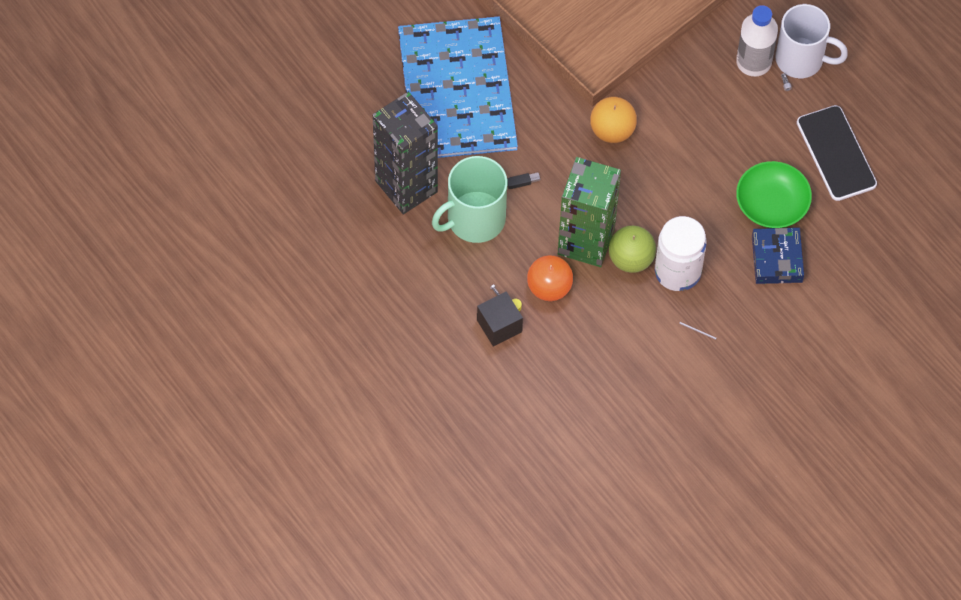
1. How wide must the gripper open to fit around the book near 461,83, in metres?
0.15
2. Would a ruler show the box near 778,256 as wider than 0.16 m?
no
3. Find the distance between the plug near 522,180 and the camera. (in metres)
4.93
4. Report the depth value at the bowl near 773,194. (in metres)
4.94
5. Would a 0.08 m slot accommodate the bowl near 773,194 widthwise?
no
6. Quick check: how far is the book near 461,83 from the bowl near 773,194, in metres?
0.52
